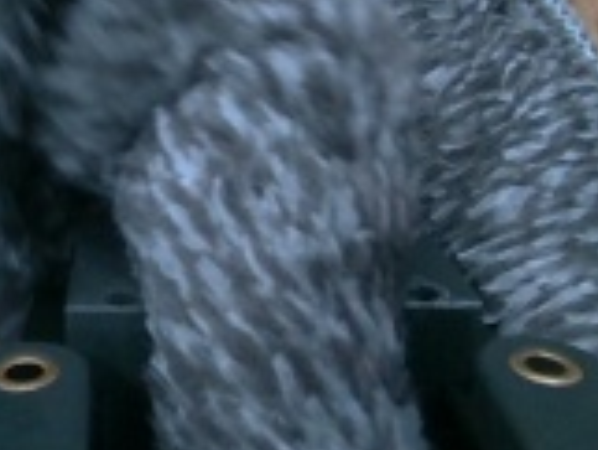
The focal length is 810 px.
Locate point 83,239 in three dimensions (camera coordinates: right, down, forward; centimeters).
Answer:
(-2.4, 0.2, 8.6)

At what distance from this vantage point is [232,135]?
7.7 centimetres

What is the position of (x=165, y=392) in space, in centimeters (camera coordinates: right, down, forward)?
(-1.2, 1.5, 7.4)

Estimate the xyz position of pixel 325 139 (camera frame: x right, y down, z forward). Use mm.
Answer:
(2, -8, 79)

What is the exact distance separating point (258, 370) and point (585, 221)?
5.2 centimetres

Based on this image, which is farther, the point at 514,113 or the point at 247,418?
the point at 514,113

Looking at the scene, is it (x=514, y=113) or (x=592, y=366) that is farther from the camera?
(x=514, y=113)

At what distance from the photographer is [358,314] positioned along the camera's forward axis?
0.076m

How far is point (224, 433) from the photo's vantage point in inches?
2.80

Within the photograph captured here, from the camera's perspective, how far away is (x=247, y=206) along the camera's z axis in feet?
0.247

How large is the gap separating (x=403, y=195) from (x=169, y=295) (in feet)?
0.086

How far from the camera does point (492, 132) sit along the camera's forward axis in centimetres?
11.2

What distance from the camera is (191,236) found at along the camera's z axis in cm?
7.5

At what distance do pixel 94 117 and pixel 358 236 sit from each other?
0.094 ft

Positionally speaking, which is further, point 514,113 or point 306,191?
point 514,113

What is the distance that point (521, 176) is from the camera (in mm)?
109

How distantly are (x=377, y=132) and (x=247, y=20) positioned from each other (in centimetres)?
1.7

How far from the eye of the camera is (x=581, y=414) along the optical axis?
0.069m

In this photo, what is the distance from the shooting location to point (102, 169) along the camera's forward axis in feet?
0.268

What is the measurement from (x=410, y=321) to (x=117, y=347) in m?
0.028

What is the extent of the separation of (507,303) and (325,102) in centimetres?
3.9
